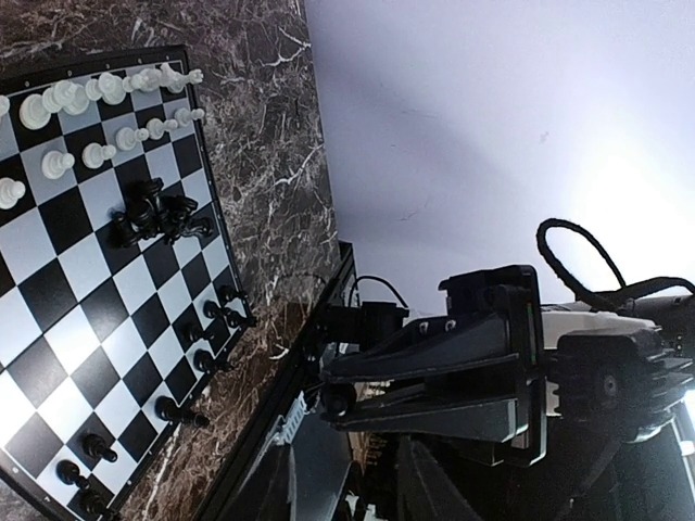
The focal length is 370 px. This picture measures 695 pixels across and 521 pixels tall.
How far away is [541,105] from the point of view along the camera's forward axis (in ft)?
1.808

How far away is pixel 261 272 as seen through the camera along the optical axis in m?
0.442

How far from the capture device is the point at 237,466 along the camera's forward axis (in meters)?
0.380

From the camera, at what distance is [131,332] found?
23.0 cm

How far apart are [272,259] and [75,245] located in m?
0.292

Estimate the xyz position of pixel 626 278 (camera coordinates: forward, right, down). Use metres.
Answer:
(0.664, 0.646, 0.037)

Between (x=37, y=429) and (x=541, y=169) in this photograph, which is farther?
(x=541, y=169)

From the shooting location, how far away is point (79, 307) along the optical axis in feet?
0.617

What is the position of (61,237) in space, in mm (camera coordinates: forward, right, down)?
(174, -159, -14)

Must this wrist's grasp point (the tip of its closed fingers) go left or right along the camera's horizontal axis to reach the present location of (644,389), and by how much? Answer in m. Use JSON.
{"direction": "right", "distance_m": 0.089}

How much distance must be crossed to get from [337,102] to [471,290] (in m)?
0.558

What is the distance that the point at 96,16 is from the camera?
0.183m

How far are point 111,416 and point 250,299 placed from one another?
227 millimetres

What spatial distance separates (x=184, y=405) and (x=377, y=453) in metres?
0.792

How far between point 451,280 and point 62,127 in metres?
0.243

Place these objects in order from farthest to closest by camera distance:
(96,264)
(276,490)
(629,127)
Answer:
(629,127)
(96,264)
(276,490)

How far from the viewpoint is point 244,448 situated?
39.8cm

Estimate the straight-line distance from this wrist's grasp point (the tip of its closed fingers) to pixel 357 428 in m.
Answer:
0.048

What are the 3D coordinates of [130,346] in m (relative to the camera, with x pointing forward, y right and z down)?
(0.228, -0.144, 0.059)

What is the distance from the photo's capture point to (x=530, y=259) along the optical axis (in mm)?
710

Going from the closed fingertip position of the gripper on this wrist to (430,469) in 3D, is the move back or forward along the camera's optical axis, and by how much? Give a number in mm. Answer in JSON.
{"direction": "back", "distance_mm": 18}

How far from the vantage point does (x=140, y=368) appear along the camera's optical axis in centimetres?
23.6

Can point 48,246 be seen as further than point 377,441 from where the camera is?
No

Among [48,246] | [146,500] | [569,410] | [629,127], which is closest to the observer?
[569,410]

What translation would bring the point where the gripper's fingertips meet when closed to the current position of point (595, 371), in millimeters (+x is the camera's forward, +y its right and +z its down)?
(12, 87, -16)

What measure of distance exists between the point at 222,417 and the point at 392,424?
11.06 inches

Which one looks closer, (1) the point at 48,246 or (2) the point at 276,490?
(2) the point at 276,490
